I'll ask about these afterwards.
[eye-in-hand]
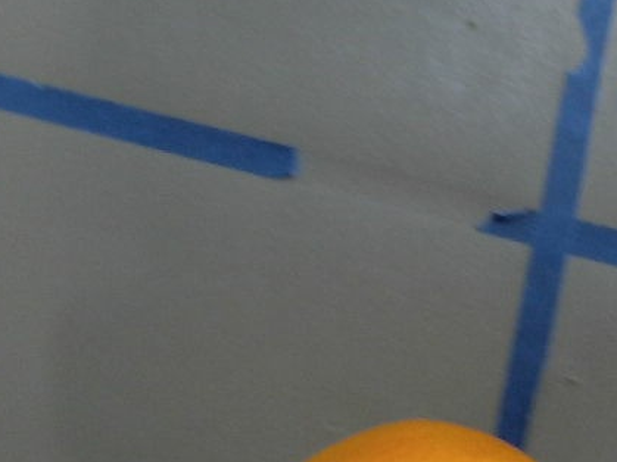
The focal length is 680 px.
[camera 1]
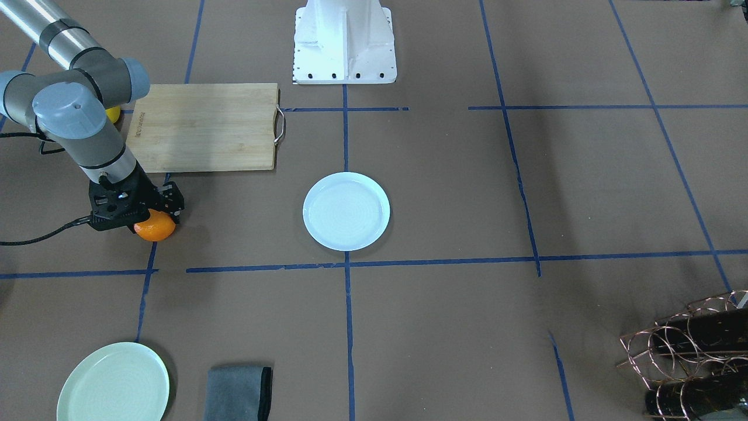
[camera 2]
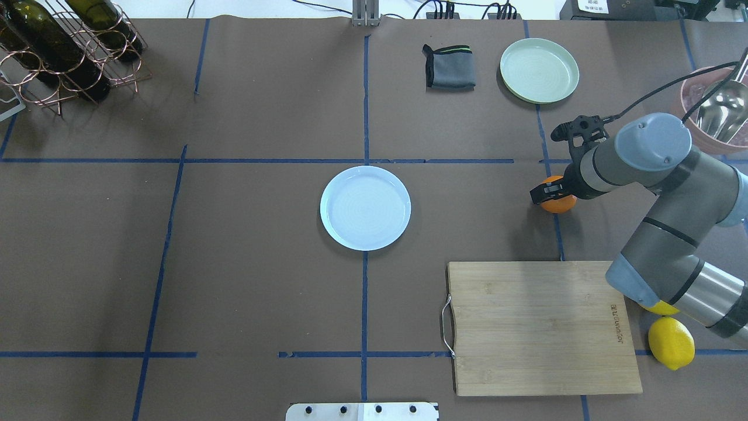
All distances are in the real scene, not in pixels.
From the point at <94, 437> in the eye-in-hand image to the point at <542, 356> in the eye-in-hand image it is 12 cm.
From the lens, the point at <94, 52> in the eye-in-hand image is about 19 cm away.
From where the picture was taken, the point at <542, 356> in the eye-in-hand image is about 18 cm away.
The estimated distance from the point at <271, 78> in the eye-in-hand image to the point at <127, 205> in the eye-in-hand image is 5 cm.
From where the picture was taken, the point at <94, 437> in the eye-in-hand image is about 18 cm away.
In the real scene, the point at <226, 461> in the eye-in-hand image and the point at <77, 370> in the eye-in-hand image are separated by 5 cm, point to point.
